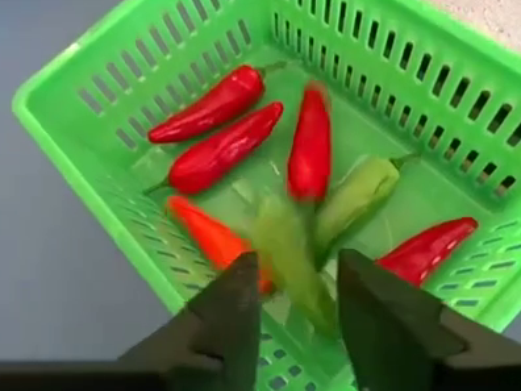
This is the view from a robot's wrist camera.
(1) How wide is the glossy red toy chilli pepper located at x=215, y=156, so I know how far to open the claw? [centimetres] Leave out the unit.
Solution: 1.5
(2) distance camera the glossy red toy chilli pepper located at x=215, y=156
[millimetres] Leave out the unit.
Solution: 173
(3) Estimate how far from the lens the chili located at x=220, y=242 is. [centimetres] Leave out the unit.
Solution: 15.9
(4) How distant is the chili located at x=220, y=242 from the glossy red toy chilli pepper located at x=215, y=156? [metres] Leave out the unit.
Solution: 0.036
